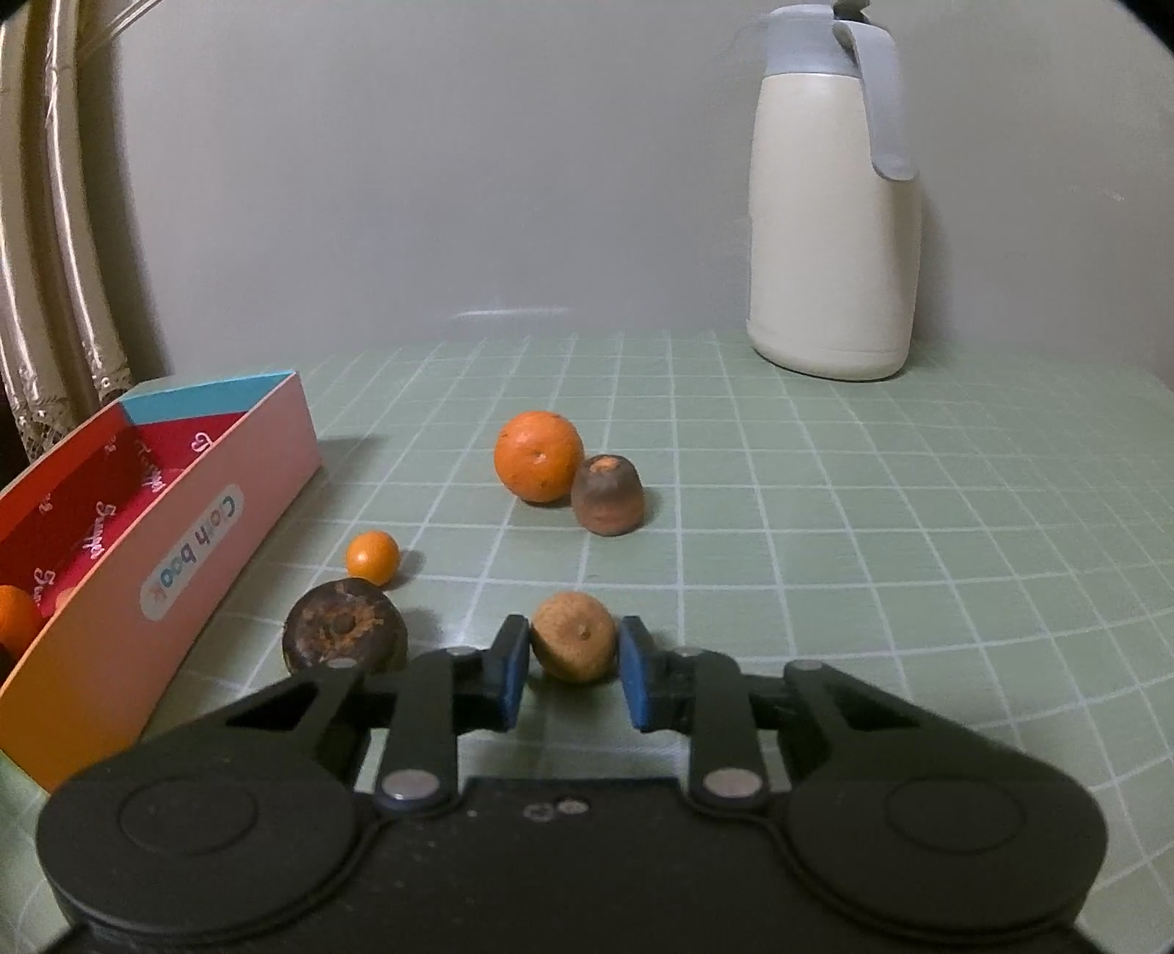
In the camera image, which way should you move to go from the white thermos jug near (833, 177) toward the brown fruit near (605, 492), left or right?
left
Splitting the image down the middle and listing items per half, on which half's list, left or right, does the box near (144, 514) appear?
left
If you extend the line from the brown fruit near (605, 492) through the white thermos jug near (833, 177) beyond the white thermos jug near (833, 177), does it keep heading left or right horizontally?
right
